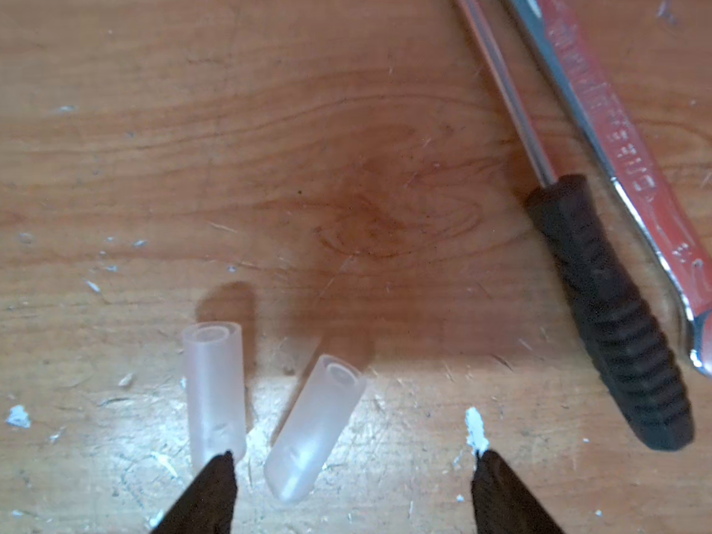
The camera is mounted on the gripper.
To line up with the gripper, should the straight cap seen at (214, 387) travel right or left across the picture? right
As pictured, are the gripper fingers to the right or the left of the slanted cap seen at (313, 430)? right
